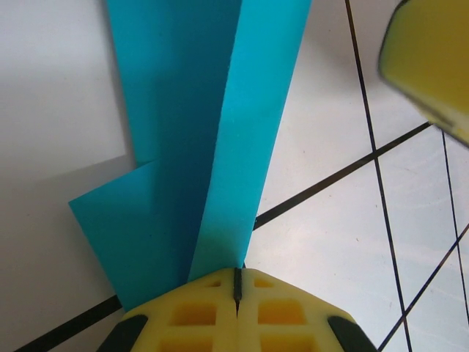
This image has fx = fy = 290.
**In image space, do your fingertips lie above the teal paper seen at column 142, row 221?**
no

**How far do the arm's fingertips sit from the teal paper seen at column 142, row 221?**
1.5 inches

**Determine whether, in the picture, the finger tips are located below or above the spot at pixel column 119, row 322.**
above

